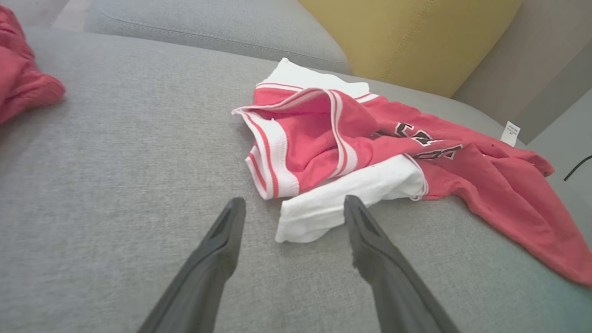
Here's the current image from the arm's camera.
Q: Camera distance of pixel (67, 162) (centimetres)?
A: approximately 14.8 cm
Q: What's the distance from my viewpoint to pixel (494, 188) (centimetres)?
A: approximately 25.5 cm
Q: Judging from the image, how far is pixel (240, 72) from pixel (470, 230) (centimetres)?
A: approximately 29.8 cm
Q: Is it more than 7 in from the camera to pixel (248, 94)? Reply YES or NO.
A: YES
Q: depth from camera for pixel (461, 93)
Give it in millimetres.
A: approximately 744 mm
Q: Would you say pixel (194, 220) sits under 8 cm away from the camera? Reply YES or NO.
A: NO
